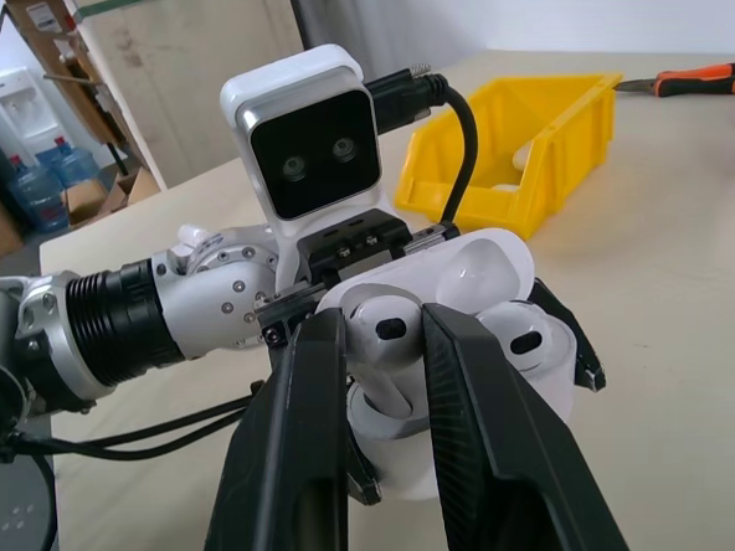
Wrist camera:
* **pixel of the earbud:** (380,330)
